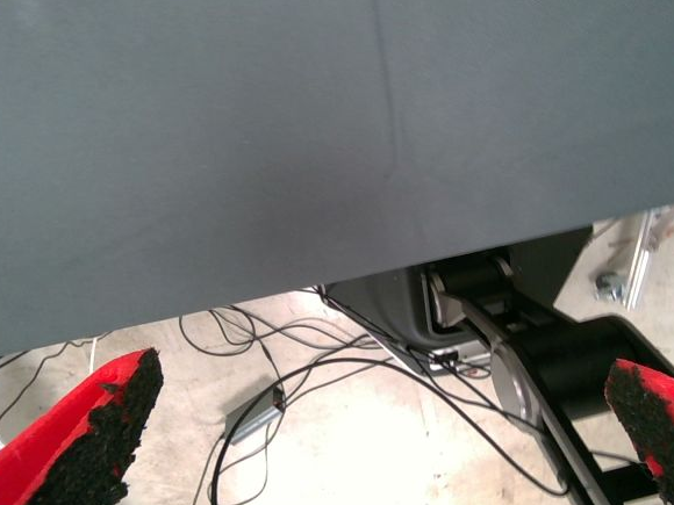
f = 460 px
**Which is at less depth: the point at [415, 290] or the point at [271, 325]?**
the point at [415, 290]

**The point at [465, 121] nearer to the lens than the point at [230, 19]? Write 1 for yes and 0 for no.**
0

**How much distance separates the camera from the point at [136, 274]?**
11.2in

